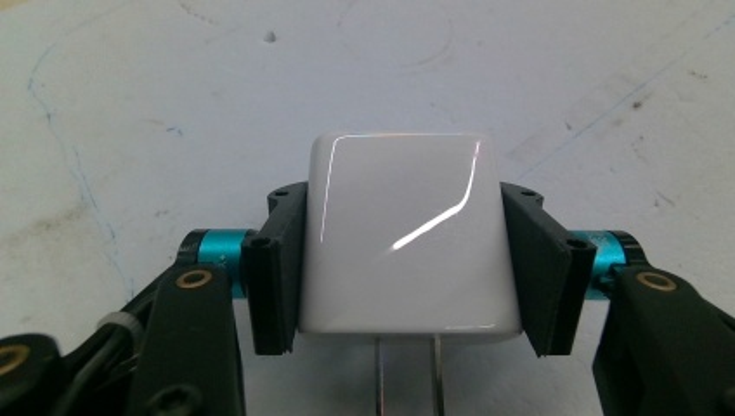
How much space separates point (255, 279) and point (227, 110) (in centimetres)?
10.4

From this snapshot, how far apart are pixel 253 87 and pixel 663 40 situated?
174 millimetres

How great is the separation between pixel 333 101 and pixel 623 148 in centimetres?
10.9

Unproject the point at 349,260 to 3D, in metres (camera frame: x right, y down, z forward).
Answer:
(-0.004, 0.010, 0.073)

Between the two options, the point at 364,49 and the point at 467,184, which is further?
the point at 364,49

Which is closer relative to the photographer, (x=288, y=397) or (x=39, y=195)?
(x=288, y=397)

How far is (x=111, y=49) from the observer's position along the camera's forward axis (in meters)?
0.166

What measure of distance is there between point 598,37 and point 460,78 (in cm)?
6.6

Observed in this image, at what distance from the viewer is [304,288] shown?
2.89 inches

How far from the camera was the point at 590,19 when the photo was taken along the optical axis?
16.6 cm

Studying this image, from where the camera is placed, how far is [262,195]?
0.429ft

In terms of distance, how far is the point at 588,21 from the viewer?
0.543ft

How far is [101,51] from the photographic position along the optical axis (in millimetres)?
166

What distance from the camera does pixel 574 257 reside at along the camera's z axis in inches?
2.39

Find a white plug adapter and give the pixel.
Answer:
(408, 234)

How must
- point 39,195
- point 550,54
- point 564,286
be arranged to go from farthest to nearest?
point 550,54 > point 39,195 > point 564,286

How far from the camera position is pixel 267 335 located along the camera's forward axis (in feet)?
0.229

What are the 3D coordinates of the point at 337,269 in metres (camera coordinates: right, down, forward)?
(-0.006, 0.012, 0.072)
